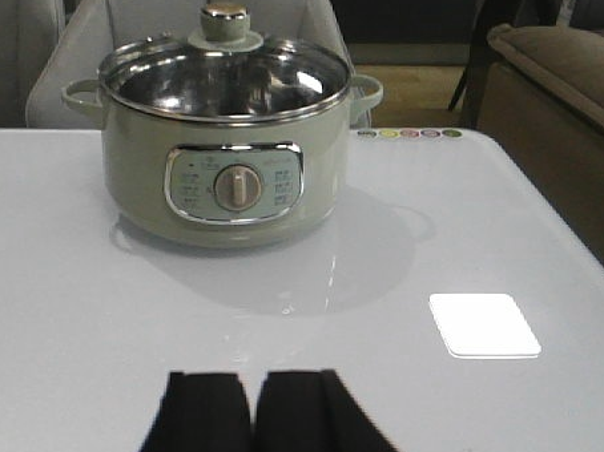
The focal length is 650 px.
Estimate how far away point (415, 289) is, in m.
0.58
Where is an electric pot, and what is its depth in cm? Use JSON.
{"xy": [225, 122], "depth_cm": 53.1}
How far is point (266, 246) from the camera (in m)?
0.64
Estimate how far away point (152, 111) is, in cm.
54.1
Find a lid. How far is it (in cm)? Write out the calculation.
Pixel: (228, 73)
Opposite edges: (103, 63), (346, 63)
Apparent span = 346 - 103 = 243 px
Actual span ≈ 23.6 cm
Depth = focal length * actual span / apparent span = 650 * 23.6 / 243 = 63.1 cm
